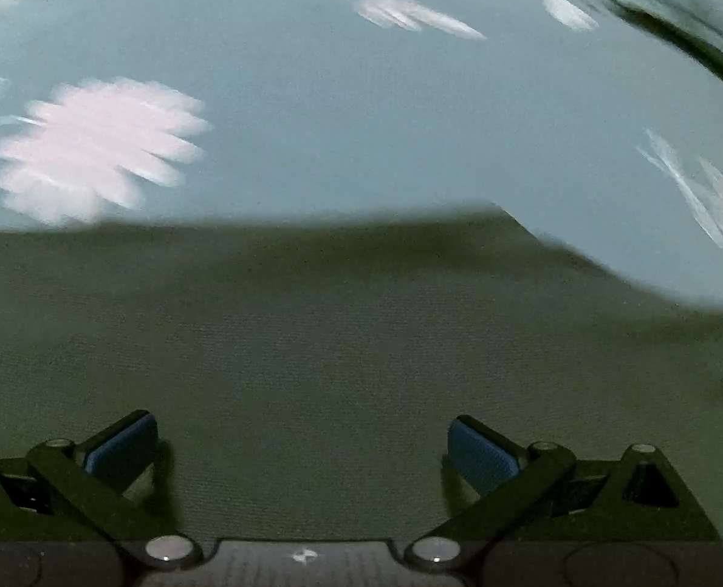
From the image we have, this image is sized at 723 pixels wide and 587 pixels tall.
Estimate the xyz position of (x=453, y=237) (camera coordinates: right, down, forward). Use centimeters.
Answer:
(4.4, -2.7, 21.3)

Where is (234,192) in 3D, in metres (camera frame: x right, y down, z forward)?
(-0.068, -0.055, 0.233)

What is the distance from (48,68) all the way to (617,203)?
0.46 metres

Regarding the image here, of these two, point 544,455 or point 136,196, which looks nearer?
point 544,455

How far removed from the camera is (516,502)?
0.07 m

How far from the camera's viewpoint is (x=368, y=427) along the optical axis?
0.565 feet

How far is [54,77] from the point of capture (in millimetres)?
273

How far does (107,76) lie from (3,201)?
0.439 ft

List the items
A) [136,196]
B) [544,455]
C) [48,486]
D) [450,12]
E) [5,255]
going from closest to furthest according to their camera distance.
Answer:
[48,486], [544,455], [5,255], [136,196], [450,12]

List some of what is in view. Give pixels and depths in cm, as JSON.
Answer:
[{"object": "sheet", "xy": [320, 77], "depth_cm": 30.0}]

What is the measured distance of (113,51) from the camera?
0.30 meters

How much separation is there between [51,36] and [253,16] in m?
0.20

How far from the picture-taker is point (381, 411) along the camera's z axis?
0.576 ft

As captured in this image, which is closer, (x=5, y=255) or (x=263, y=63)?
(x=5, y=255)

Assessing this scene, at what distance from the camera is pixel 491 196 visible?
26.1 cm

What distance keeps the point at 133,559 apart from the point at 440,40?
1.381 feet

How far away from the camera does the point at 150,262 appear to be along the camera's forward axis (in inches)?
7.35

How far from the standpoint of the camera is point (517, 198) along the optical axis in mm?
264
